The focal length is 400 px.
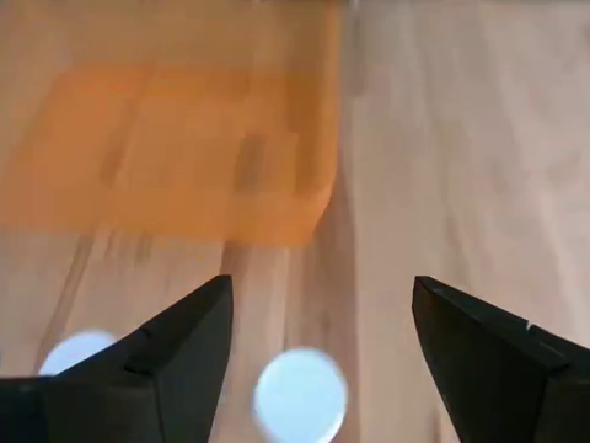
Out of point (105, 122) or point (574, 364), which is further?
point (105, 122)

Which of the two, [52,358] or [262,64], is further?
[262,64]

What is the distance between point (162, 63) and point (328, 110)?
19.6 centimetres

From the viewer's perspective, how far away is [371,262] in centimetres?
26.6

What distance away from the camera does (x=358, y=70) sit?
1.195 feet

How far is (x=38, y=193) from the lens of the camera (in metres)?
0.225

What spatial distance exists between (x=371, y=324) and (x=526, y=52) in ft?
1.036

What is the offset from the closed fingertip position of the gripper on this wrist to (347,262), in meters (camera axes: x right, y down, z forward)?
(0.025, 0.009, 0.156)

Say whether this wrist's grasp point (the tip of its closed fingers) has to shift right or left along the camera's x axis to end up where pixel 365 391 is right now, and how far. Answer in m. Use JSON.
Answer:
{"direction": "right", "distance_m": 0.031}

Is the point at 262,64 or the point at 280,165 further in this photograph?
the point at 262,64

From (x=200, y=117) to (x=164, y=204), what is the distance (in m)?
0.131

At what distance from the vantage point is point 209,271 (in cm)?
26.2

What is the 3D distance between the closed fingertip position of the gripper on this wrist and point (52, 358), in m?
0.130

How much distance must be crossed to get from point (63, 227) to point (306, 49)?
0.787 feet

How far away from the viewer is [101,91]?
34.6cm

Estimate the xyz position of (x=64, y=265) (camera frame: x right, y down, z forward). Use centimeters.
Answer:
(-15.5, 2.9, 26.3)

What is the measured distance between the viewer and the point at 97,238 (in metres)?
0.273

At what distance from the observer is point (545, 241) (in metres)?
0.274

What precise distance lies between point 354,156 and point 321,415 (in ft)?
0.677

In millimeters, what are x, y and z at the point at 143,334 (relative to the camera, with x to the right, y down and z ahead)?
(-27, 20, 71)

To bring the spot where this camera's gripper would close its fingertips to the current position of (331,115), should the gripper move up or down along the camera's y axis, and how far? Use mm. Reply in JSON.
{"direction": "up", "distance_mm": 85}

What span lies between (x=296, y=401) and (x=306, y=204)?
9.9 centimetres

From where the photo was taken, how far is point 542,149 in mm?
317

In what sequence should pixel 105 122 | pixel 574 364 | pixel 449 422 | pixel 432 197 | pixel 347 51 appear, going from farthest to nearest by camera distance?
pixel 347 51 → pixel 105 122 → pixel 432 197 → pixel 449 422 → pixel 574 364

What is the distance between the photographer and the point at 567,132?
32.7 cm

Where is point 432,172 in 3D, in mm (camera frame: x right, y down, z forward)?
(105, -37, 305)

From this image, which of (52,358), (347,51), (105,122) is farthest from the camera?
(347,51)
